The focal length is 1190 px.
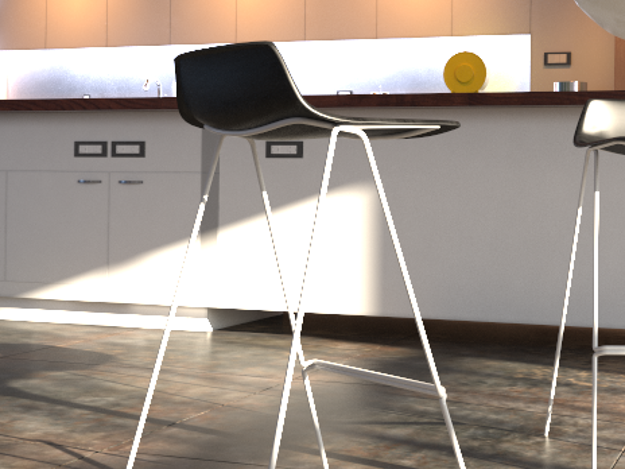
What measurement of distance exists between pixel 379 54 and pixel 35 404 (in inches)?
188

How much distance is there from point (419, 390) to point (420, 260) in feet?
8.36

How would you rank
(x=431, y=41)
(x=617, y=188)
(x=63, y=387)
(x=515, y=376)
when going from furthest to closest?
(x=431, y=41)
(x=617, y=188)
(x=515, y=376)
(x=63, y=387)

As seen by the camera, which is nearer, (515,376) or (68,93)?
(515,376)

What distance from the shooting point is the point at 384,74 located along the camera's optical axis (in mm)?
7636

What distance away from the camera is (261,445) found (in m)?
2.81

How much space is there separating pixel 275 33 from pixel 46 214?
289cm

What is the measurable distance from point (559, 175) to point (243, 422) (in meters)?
1.82

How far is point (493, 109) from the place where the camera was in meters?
4.44

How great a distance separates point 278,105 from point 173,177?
3.15 m

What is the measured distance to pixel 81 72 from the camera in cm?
849

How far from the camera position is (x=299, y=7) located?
759 cm

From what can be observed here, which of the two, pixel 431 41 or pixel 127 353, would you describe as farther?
pixel 431 41

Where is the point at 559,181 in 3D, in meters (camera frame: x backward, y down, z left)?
(-4.36, -0.20, -0.91)

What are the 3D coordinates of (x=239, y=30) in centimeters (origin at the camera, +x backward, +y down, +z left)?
(-775, -133, 48)

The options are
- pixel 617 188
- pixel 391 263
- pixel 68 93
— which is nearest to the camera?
pixel 617 188

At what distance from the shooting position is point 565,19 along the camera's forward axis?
22.8 ft

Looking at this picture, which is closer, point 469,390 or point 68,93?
point 469,390

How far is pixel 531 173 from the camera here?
4397 millimetres

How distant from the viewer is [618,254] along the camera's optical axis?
4.28m

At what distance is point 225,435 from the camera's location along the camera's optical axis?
2.91m

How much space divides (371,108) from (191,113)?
254cm

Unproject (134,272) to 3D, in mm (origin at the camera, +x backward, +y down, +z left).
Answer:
(-5041, 159, 745)
